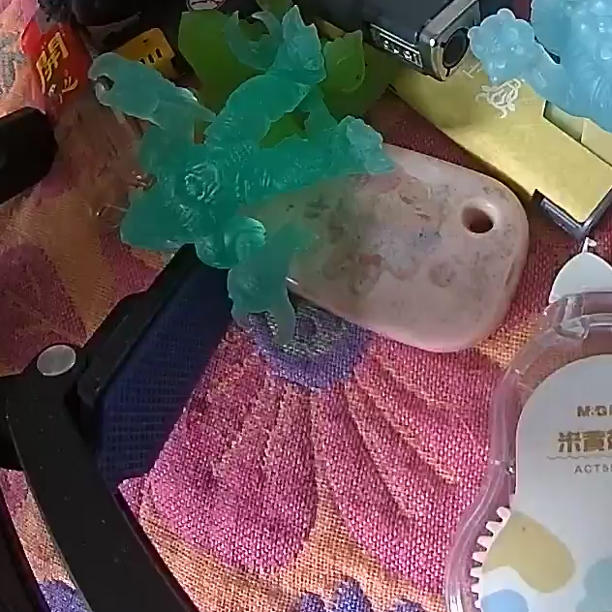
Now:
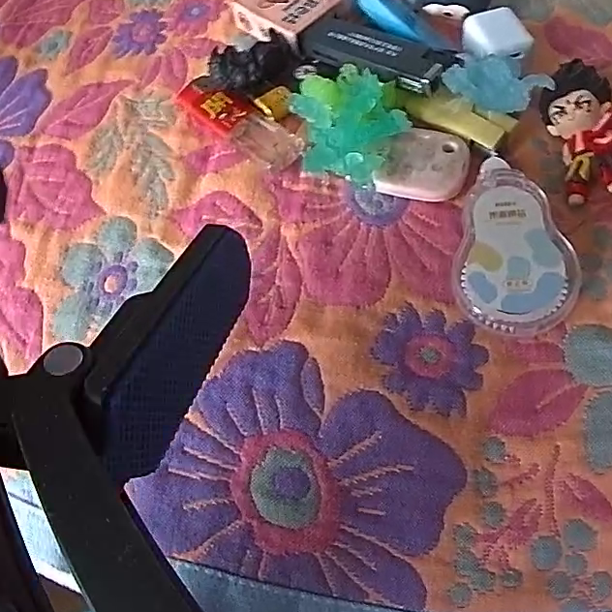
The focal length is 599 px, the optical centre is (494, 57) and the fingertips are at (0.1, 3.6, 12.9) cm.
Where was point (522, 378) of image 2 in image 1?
out of view
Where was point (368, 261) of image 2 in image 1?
[271, 471]
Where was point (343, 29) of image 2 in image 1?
out of view
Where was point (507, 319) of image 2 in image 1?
out of view
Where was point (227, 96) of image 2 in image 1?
[64, 43]
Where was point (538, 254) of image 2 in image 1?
out of view
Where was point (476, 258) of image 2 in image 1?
[511, 554]
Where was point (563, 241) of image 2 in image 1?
out of view
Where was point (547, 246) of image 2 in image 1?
out of view
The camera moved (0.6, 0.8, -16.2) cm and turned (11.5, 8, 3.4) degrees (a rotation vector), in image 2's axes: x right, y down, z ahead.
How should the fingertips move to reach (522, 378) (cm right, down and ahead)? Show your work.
In image 1: out of view, so can't triangulate
Estimated depth ≈ 18.8 cm
Right of the camera ≈ 1.0 cm
Down from the camera ≈ 11.2 cm
From the fingertips = (right, down, depth) - fingertips = (1.0, 11.2, 18.8) - (0.1, 3.6, 12.9) = (0.9, 7.6, 5.9) cm
Between the fingers? no
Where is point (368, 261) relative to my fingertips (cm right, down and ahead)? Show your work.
In image 1: (271, 471)
Lens distortion: too large to triangulate
Estimated depth ≈ 22.1 cm
Right of the camera ≈ -4.9 cm
Down from the camera ≈ 8.0 cm
From the fingertips = (right, down, depth) - fingertips = (-4.9, 8.0, 22.1) - (0.1, 3.6, 12.9) = (-5.0, 4.4, 9.2) cm
Between the fingers? no
